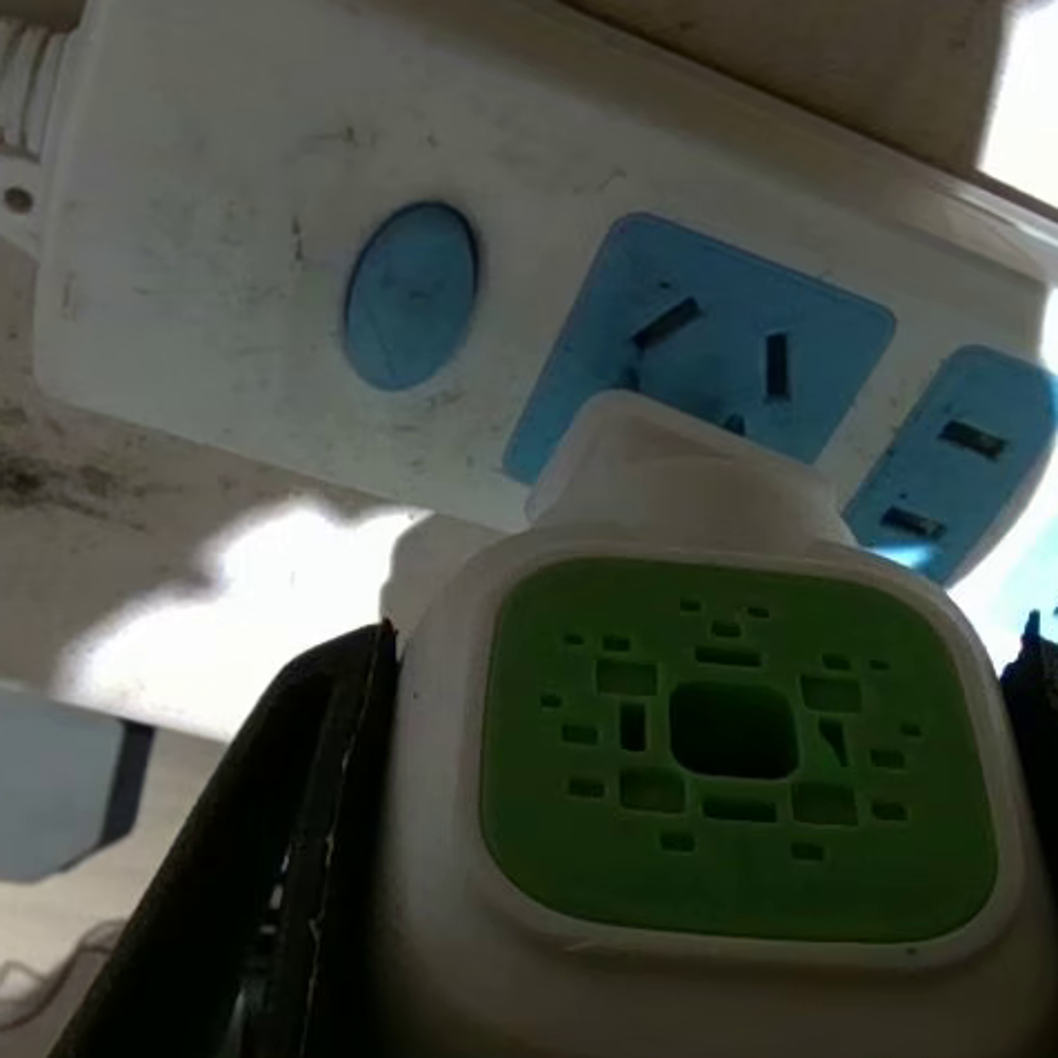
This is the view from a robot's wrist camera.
**Question:** Depth of the power strip from the viewer? Answer in cm. Answer in JSON.
**Answer:** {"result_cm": 15.0}

**Question:** the round button, width
Answer in cm. Answer in JSON.
**Answer:** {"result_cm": 1.3}

**Question:** Guess how far the round button is from the lens. Answer in cm. Answer in JSON.
**Answer:** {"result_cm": 15.6}

**Question:** Compute the real length of the round button. Answer in cm. Answer in JSON.
**Answer:** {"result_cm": 2.1}

